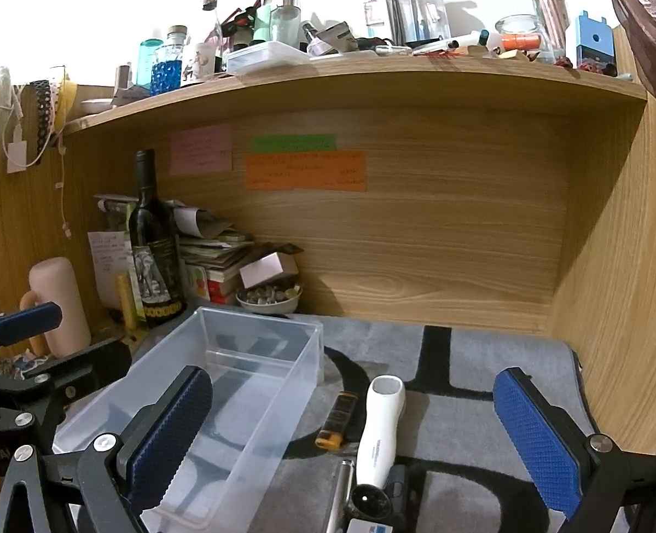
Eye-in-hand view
Calculate the distance from the surface at column 511, row 72 to the silver metal bar near column 336, row 511. I need it in centimetres. -> 38.2
Give me the depth of the silver metal bar near column 336, row 511. I need it in centimetres. -> 20.7
How far is it from the surface at column 411, row 52 over to the surface at column 450, row 247 (centimetres)? -> 31.5
How far back from the lens is the surface at column 450, row 247 (centimetres)? -> 49.7
Checking: how far is the surface at column 222, row 453 from my camera right now (centimetres)? -> 27.6
Which one is closer up, the surface at column 561, row 453 or the surface at column 511, row 72? -> surface at column 561, row 453
